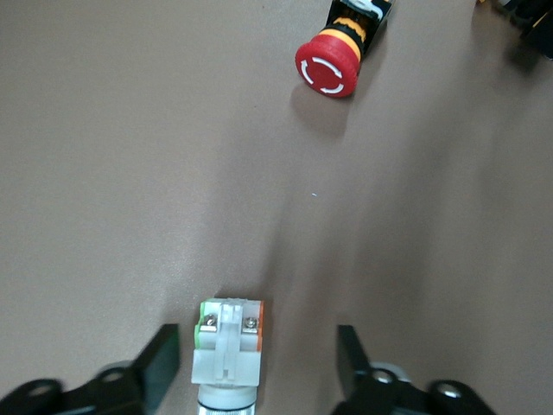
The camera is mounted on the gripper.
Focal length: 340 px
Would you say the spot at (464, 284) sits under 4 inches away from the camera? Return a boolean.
False
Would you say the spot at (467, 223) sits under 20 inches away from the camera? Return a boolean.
True
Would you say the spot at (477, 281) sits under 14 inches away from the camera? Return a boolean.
True
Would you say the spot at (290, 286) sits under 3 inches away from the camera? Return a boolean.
False
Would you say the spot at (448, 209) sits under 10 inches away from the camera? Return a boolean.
True
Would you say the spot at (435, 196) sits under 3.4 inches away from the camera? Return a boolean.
False
